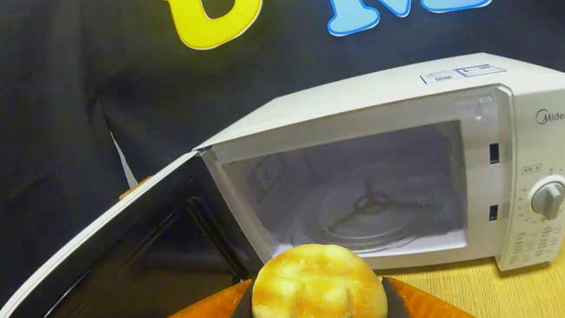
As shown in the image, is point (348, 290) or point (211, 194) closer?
point (348, 290)

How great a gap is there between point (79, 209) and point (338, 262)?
3.020 feet

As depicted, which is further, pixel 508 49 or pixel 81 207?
pixel 81 207

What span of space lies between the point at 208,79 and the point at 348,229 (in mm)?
539

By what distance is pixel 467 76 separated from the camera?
0.21m

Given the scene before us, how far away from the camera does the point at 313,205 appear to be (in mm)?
455

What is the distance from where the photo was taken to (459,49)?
0.43 meters

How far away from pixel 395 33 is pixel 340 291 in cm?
54.0

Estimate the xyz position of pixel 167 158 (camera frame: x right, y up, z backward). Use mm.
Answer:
(-357, 5, -832)

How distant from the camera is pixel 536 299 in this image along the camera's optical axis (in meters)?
0.17

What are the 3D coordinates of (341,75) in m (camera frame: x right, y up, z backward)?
(0.117, 0.202, -0.562)

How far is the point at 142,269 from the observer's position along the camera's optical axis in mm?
214

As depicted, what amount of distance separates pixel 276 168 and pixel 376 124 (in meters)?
0.27

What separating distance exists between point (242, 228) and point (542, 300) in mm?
365

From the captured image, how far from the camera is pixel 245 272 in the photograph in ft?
1.13

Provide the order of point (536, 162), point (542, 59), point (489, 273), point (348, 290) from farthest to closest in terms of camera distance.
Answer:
1. point (542, 59)
2. point (489, 273)
3. point (536, 162)
4. point (348, 290)

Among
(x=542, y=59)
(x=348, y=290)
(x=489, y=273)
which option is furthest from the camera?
(x=542, y=59)

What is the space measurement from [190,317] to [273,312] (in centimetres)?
3.6

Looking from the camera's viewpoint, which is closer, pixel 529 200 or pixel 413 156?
pixel 529 200

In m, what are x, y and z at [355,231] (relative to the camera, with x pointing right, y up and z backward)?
(0.095, -0.111, -0.359)

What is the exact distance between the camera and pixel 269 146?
245mm

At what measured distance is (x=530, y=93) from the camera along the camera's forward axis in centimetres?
13.1

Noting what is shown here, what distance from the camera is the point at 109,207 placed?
83.1 cm
